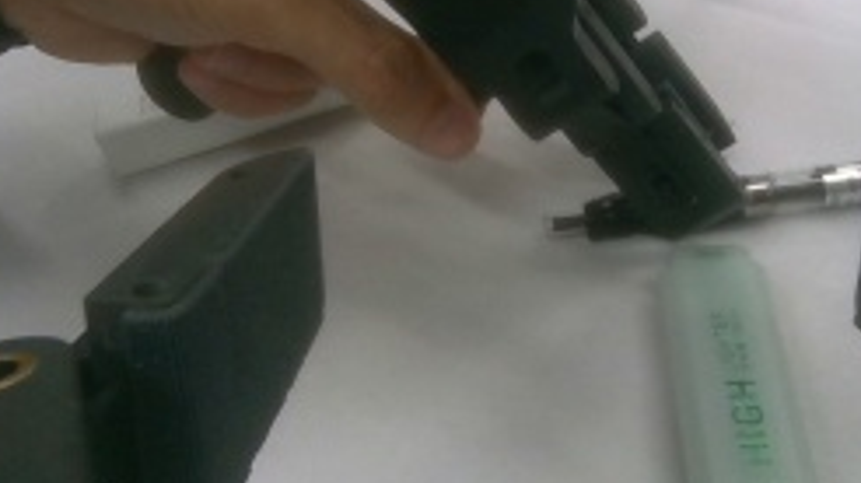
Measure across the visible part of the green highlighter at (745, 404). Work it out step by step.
Real size ≈ 2.3 cm
Endpoints: (680, 414), (794, 397)
Size in the image = sqrt((794 - 680)^2 + (414 - 397)^2) = 115 px
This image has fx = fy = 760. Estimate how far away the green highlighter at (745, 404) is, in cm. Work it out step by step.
Depth = focal length * real size / size in the image = 760 * 2.3 / 115 = 15.2 cm
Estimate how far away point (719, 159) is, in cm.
18.5
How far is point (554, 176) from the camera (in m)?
0.234
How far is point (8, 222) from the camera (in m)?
0.240
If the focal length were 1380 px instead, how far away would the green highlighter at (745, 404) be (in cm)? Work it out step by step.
Depth = focal length * real size / size in the image = 1380 * 2.3 / 115 = 27.6 cm
